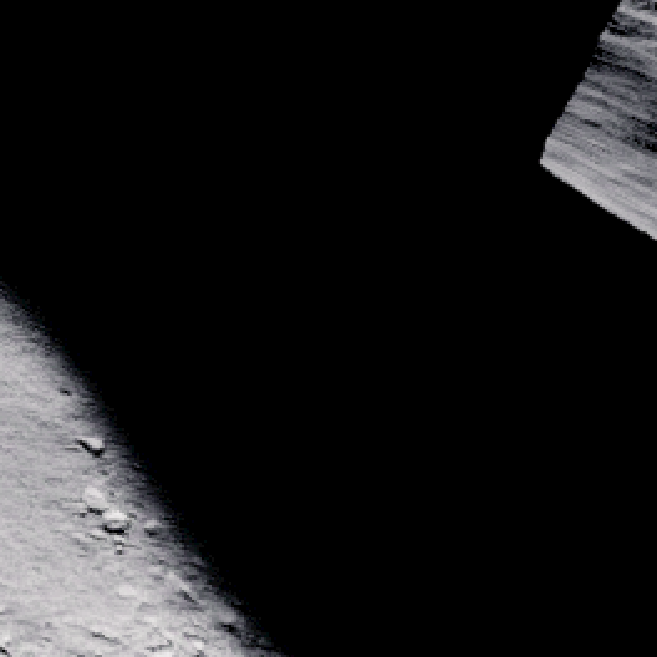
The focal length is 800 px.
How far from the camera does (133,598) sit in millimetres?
1149

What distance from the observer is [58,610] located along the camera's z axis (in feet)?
3.48

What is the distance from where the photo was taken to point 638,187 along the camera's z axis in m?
34.7

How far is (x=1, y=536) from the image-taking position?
113cm

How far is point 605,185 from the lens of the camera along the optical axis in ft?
98.0

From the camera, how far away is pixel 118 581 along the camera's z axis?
3.83ft
